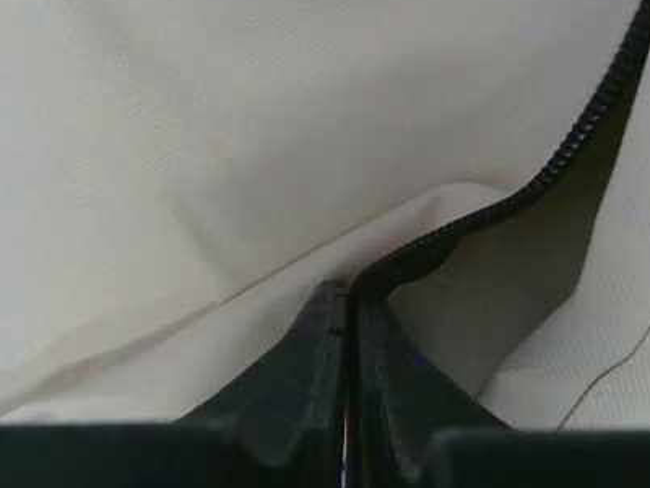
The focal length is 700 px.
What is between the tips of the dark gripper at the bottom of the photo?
Part of a black zipper edge is between the gripper's tips.
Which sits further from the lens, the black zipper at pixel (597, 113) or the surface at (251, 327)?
The surface at (251, 327)
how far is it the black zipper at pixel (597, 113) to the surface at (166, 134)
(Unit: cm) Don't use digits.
Nine centimetres
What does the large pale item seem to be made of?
It seems to be made of woven fabric.
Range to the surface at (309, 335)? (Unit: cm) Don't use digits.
Eleven centimetres
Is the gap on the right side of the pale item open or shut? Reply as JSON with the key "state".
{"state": "open"}
